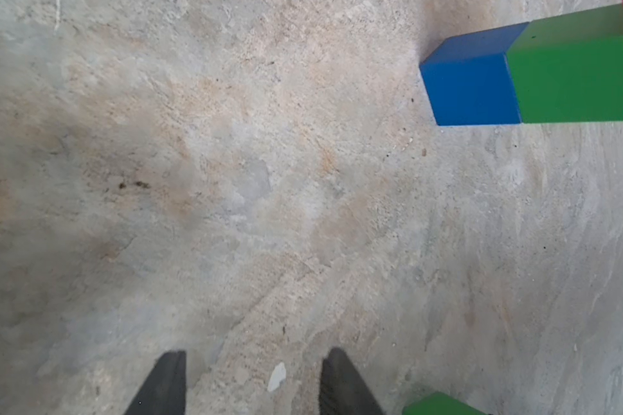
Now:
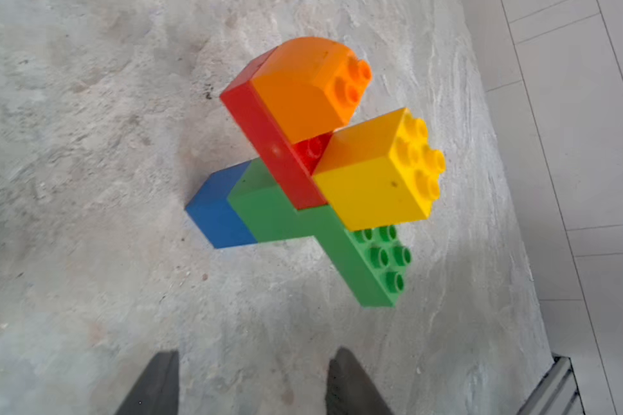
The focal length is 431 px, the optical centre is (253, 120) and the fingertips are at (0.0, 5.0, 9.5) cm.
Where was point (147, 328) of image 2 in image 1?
[369, 183]
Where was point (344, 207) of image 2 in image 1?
out of view
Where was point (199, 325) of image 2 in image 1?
[411, 203]
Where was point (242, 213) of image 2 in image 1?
[518, 79]
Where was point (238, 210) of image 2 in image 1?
[514, 73]
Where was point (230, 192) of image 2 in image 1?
[508, 49]
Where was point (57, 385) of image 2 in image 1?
[287, 204]
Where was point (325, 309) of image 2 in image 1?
[514, 243]
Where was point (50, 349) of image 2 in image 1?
[286, 162]
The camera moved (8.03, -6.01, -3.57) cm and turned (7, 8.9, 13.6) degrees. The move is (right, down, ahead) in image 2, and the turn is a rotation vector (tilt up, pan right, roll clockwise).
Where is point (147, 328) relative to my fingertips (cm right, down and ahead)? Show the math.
Match in image 1: (369, 183)
Lens distortion: small
Corrected for the turn = (369, 183) rotated by (-7, -8.9, -13.6) degrees = (319, 213)
Shift in x = 319 − 147 = 172 px
Pixels from centre = 319 − 253 = 66 px
Depth = (focal length × move right − pixels from centre × move ahead) / shift = (431 × 8.03 − 66 × (-3.57)) / 172 = (3460.93 − (-235.62)) / 172 = 3696.55 / 172 = 21.5 cm
Right of the camera ≈ -5.3 cm
Down from the camera ≈ 9.7 cm
Offset = (right, down, depth) − fingertips = (-5.3, 9.7, 21.5) − (0.0, 5.0, 9.5) = (-5.3, 4.7, 12.0) cm
Between the fingers? no
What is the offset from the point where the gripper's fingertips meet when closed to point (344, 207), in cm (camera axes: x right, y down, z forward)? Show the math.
Match in image 1: out of view, so can't triangulate
Depth ≈ 18.6 cm
Right of the camera ≈ 3.9 cm
Down from the camera ≈ 3.5 cm
Offset = (right, down, depth) − fingertips = (3.9, 3.5, 18.6) − (0.0, 5.0, 9.5) = (3.9, -1.5, 9.1) cm
Between the fingers? no
